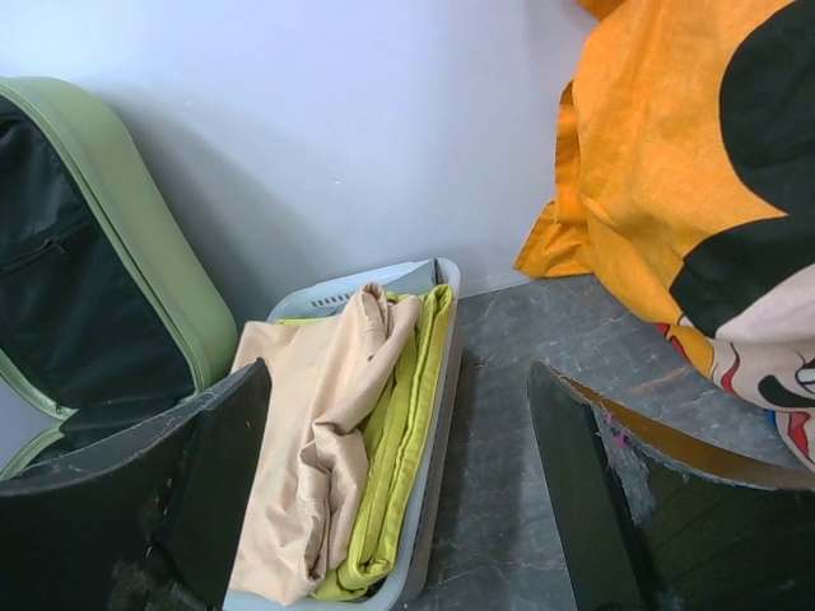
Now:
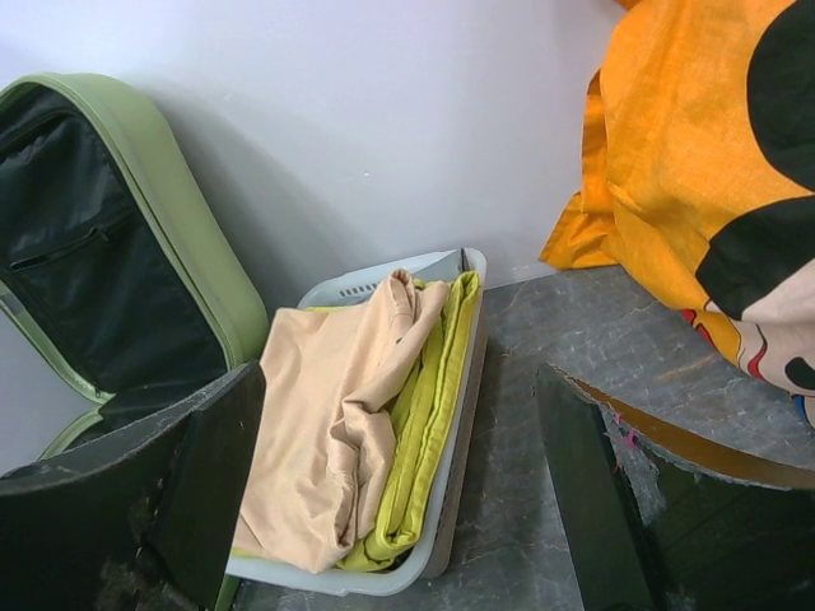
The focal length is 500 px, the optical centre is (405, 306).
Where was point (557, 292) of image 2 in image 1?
[531, 301]
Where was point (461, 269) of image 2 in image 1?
[434, 281]
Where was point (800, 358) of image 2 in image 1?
[772, 376]
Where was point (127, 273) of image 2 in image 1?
[87, 285]
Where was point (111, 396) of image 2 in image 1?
[73, 412]
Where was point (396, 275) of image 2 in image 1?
[368, 289]
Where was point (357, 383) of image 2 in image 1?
[328, 402]
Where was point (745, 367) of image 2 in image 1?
[718, 381]
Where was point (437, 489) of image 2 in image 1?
[411, 513]
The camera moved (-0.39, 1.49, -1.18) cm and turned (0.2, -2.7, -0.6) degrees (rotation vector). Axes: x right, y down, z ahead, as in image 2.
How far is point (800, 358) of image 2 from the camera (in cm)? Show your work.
In image 1: (772, 376)
Lens distortion: small
Without the rotation = (772, 376) rotated by (-0.2, 2.7, 0.6) degrees = (809, 385)
Parallax in y = 385 - 358 = 27 px
Pixels from centre = 385 - 306 = 79 px
Depth = (focal length × move down - pixels from centre × move ahead) / parallax = (500 × 1.49 - 79 × (-1.18)) / 27 = (745 - (-93.22)) / 27 = 838.22 / 27 = 31.0 cm
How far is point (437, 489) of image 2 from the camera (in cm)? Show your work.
In image 1: (411, 513)
Lens distortion: small
Without the rotation = (411, 513) rotated by (-0.2, 2.7, 0.6) degrees = (432, 516)
Parallax in y = 516 - 489 = 27 px
Pixels from centre = 516 - 306 = 210 px
Depth = (focal length × move down - pixels from centre × move ahead) / parallax = (500 × 1.49 - 210 × (-1.18)) / 27 = (745 - (-247.8)) / 27 = 992.8 / 27 = 36.8 cm
